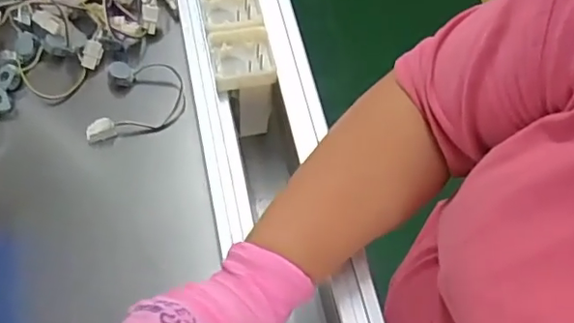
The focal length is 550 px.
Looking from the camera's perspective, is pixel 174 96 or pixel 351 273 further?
pixel 174 96

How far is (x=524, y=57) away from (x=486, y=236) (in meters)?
0.086

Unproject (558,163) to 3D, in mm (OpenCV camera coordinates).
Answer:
(110, 1, 225)

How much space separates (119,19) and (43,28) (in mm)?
87

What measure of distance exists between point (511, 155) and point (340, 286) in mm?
173

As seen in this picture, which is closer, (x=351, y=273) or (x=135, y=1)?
(x=351, y=273)

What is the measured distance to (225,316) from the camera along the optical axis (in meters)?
0.292

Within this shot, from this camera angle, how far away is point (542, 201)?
0.230 metres

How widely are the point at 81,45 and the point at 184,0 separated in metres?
0.196

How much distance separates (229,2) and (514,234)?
0.355 meters

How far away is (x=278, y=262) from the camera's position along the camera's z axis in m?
0.320

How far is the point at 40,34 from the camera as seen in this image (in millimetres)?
655

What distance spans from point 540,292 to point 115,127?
48.3 centimetres

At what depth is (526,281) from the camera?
0.778ft

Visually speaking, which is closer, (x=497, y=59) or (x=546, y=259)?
(x=546, y=259)

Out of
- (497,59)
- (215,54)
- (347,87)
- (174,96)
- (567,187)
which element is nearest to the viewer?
(567,187)

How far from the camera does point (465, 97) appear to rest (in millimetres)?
306

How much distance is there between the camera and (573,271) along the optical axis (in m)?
0.219

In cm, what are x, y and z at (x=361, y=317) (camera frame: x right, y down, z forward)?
(5.2, 10.9, 38.8)

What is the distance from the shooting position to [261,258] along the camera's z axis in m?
0.322

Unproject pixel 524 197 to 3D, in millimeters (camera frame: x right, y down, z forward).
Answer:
(102, 16, 238)

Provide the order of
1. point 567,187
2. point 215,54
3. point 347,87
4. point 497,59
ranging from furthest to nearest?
point 347,87 → point 215,54 → point 497,59 → point 567,187

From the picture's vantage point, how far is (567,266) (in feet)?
0.724
